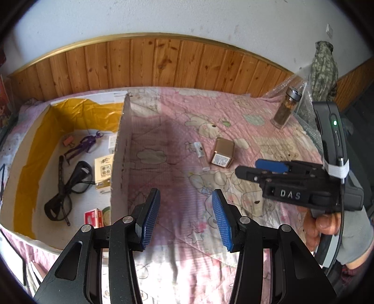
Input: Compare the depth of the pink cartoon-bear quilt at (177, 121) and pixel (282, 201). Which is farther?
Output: pink cartoon-bear quilt at (177, 121)
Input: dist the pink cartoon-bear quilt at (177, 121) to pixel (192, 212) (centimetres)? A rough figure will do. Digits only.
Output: 26
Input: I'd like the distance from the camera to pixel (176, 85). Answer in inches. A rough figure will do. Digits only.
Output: 22
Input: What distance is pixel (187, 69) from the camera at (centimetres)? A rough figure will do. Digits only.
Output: 51
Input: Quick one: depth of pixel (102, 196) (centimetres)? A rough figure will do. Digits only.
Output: 24
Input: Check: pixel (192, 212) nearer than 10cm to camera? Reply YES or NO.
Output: NO
